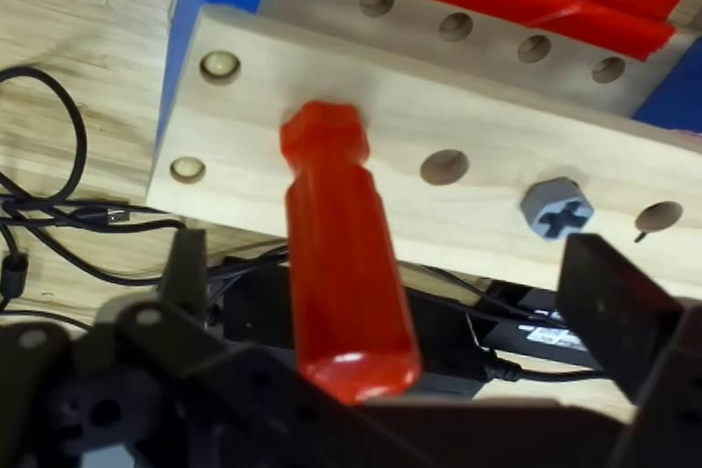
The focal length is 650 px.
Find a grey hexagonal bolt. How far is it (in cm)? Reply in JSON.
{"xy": [555, 206], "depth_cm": 20.2}
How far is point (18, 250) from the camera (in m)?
0.385
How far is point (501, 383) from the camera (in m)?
0.477
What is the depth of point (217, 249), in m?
0.403
